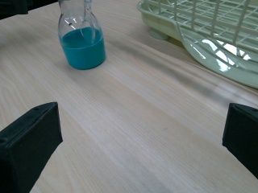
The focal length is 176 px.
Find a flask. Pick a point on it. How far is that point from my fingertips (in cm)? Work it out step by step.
Where the fingertips would meet: at (139, 106), depth ~ 11.2 cm
Flask: at (81, 38), depth ~ 24.3 cm
Forward = object depth - fingertip depth = 24.3 - 11.2 = 13.1 cm
Right of the fingertips ~ -6.9 cm
Down from the fingertips ~ -8.8 cm
Straight-line distance = sqrt(forward**2 + right**2 + down**2) = sqrt(13.1**2 + (-6.9)**2 + (-8.8)**2) = 17.2 cm
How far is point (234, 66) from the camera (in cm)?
24.3
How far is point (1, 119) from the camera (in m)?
0.217
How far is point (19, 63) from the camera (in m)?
0.300
